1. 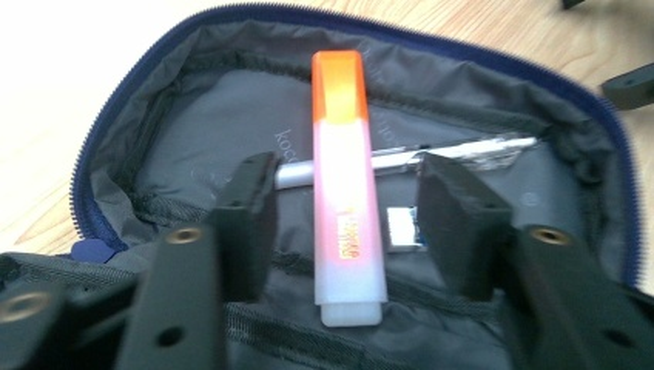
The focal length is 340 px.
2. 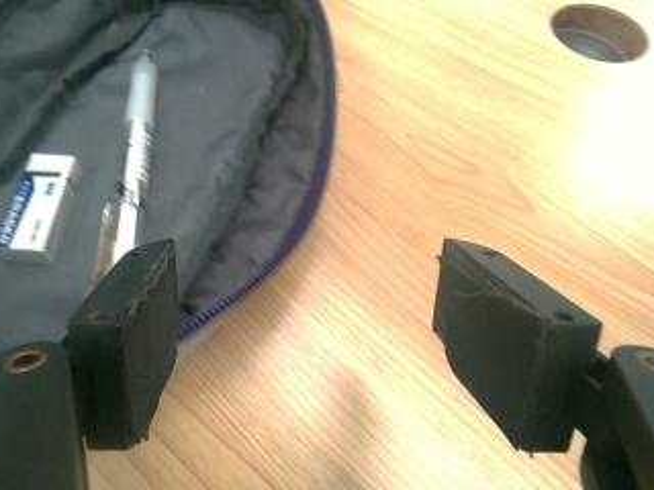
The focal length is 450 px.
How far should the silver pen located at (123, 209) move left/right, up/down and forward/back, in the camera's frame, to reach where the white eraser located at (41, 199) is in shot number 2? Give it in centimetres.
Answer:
Left by 3.0 centimeters, up by 0.4 centimeters, back by 0.1 centimeters
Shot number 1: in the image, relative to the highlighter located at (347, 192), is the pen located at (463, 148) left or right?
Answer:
Right
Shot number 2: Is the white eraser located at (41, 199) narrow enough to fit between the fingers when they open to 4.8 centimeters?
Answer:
Yes
